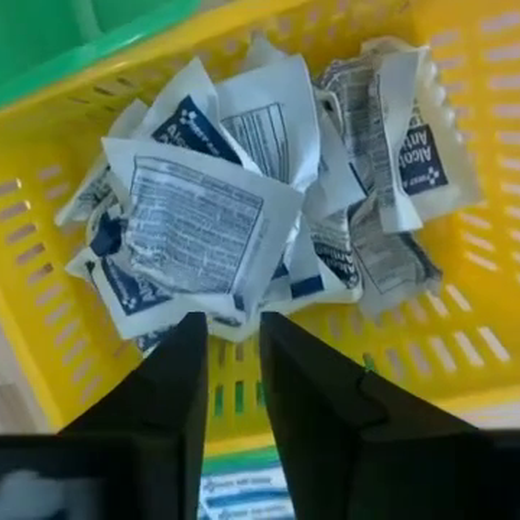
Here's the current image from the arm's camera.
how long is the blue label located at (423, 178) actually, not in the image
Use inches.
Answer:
0.7 inches
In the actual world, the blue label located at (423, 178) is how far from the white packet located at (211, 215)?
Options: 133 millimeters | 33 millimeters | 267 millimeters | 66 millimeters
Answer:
66 millimeters
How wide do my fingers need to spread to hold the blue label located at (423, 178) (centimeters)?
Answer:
1.2 centimeters
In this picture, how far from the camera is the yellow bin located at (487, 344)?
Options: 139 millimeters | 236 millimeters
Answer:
139 millimeters
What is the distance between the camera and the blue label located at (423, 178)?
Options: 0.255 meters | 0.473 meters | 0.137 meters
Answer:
0.137 meters
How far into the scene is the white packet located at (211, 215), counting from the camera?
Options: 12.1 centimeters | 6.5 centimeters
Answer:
12.1 centimeters
